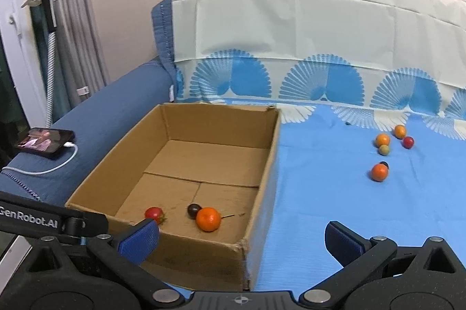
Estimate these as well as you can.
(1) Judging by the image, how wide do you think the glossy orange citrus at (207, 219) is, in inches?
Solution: 1.6
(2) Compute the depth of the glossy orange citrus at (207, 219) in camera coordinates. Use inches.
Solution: 15.0
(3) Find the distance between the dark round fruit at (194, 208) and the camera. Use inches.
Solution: 16.1
